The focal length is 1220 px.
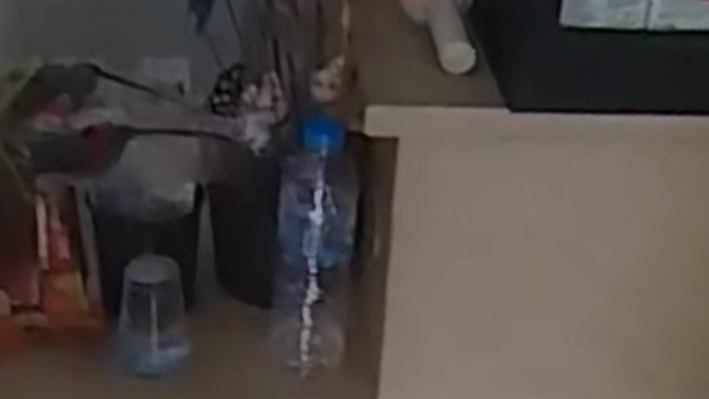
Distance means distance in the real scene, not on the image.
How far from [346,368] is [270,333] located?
0.263 ft

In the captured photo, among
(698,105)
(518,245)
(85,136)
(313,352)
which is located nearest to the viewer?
(85,136)

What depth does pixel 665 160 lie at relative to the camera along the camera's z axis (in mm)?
918

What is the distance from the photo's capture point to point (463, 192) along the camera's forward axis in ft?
3.016

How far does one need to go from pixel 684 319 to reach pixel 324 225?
314 mm

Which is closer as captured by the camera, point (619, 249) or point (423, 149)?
point (423, 149)

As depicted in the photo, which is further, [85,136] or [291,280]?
[291,280]

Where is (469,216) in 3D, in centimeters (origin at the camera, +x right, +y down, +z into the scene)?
(8.9, 1.3, 94.3)

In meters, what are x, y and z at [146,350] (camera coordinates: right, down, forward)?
(-0.176, 0.127, 1.043)

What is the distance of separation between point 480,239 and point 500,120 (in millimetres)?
138

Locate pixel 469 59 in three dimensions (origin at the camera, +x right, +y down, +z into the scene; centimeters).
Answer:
(8.6, -10.5, 91.3)

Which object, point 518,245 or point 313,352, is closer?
point 518,245

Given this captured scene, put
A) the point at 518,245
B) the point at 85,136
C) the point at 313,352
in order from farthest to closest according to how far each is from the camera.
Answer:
the point at 313,352 > the point at 518,245 > the point at 85,136

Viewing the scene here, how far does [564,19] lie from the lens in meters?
0.856

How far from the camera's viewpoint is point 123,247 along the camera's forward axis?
42.34 inches

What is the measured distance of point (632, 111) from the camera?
0.872 m

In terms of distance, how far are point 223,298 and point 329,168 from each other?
0.730 ft

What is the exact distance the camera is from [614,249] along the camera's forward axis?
98.2 centimetres

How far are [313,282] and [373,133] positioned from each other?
0.198m

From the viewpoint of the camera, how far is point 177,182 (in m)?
0.990

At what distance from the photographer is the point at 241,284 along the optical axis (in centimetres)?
110.1

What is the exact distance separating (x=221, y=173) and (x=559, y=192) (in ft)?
0.869

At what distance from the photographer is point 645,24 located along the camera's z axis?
857mm
